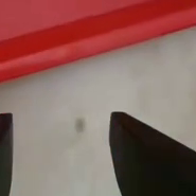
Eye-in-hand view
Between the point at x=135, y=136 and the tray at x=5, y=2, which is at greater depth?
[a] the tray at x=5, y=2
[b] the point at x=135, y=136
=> [a]
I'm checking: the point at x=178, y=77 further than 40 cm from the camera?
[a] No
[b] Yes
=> [a]
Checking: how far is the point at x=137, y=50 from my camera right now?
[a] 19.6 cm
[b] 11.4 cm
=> [a]
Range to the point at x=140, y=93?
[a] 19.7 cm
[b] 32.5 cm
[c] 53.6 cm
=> [a]
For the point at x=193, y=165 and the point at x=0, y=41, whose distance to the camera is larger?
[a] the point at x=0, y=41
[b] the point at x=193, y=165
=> [a]
